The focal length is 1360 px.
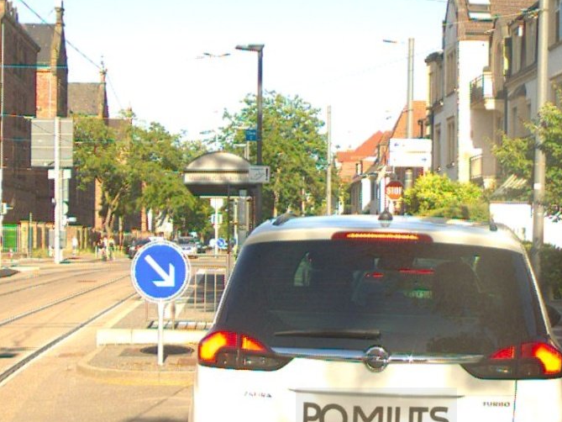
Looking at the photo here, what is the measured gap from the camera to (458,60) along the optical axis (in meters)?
67.5

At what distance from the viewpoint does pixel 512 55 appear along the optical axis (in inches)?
2467

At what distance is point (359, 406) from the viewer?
594 centimetres

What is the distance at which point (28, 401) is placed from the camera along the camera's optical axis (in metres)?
12.8

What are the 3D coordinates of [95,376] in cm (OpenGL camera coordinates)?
(-201, -170, -1469)

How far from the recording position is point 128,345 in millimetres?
17416

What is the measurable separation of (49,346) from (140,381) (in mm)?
5392

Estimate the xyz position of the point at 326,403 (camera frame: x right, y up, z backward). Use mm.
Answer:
(198, -796, -5894)

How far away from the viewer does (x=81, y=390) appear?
533 inches

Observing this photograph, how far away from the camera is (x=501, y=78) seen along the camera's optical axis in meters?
66.2

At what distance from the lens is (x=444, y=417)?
19.2 feet

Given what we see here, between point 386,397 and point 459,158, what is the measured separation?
2431 inches

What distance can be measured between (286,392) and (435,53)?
7040cm

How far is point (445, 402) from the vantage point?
583cm

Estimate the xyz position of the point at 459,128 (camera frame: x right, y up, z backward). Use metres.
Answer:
(8.84, 3.90, -66.98)
